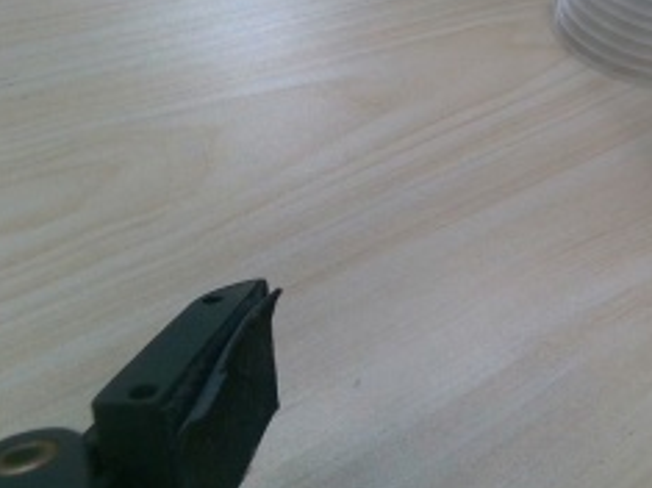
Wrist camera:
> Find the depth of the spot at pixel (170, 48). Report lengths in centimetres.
21.5 cm.
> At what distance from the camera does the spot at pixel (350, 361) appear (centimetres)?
14.5 cm.
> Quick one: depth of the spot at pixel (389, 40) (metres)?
0.221 m.
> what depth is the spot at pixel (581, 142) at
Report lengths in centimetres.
19.1 cm.
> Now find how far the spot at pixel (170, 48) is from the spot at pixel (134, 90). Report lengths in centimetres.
2.3 cm.
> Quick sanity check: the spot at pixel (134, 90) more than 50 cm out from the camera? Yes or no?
No.
